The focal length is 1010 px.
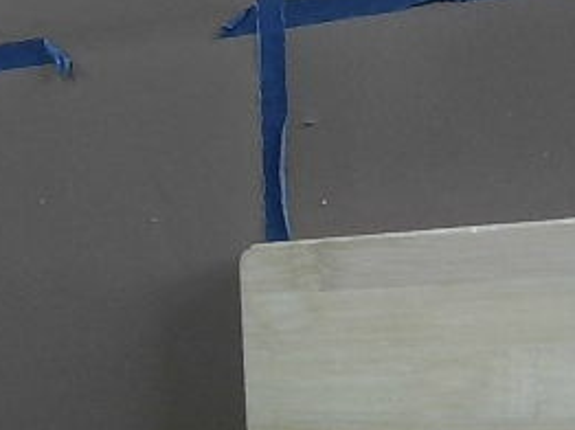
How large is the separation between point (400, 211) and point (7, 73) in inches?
6.36

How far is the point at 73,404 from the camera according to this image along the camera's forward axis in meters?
0.362

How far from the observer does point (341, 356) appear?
30.2cm

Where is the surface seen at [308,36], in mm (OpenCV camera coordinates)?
(7, -59, 330)

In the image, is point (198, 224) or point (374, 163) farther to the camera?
point (198, 224)

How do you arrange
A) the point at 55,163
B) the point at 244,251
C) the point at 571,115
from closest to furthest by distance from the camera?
the point at 571,115, the point at 244,251, the point at 55,163

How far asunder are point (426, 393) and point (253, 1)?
0.141 m

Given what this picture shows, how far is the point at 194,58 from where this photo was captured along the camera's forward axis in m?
0.347

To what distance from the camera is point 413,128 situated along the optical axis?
314mm

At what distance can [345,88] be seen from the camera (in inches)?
12.74

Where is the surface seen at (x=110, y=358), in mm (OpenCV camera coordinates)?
(-60, 49, 357)

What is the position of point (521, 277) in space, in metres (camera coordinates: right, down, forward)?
(0.066, 0.018, 0.282)

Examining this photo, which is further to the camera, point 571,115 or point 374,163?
point 374,163

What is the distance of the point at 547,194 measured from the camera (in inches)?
11.64

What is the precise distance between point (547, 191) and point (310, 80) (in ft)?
0.280

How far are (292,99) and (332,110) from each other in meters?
0.015

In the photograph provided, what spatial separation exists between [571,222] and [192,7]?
151mm

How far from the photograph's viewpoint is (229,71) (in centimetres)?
34.1

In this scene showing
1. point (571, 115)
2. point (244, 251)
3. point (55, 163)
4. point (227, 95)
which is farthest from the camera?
point (55, 163)

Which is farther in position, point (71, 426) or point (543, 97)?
point (71, 426)

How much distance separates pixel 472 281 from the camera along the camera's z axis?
0.288 m

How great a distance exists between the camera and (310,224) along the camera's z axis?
32.7 centimetres

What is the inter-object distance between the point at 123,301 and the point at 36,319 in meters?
0.037
